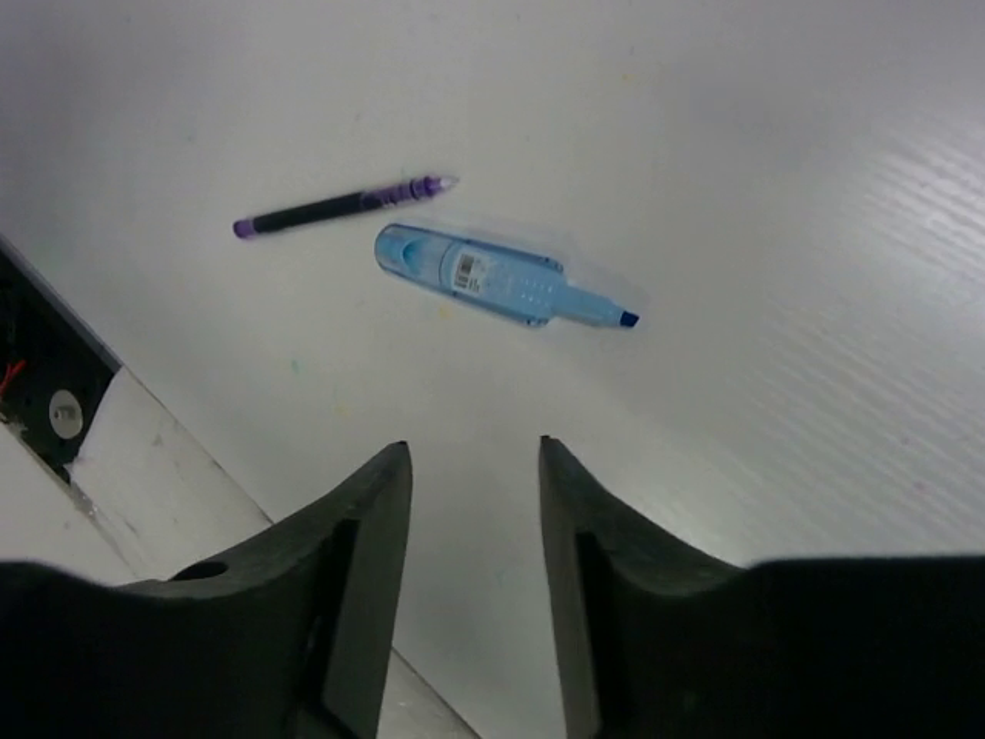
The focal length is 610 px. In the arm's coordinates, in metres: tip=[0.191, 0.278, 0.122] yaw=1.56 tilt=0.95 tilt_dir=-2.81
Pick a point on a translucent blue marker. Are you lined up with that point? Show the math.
Translucent blue marker: at (520, 285)
Where the gripper would land if it went straight down: (588, 422)
Gap right in the image ≈ -0.023 m
Gap up in the image ≈ 0.053 m
Image right, in the arm's axes = (cos(yaw), sin(yaw)) = (cos(1.56), sin(1.56)) = (0.011, 1.000)
Image up, in the arm's axes = (-sin(yaw), cos(yaw)) = (-1.000, 0.011)
Move = gap right × image right + gap up × image up = -0.023 × (0.011, 1.000) + 0.053 × (-1.000, 0.011) = (-0.053, -0.022) m
Target = tip + move = (0.191, 0.278) + (-0.053, -0.022) = (0.138, 0.256) m
Distance to move = √((-0.053)² + (-0.022)²) = 0.057 m
Lined up (within 0.02 m)? 0.057 ≥ 0.02, so no
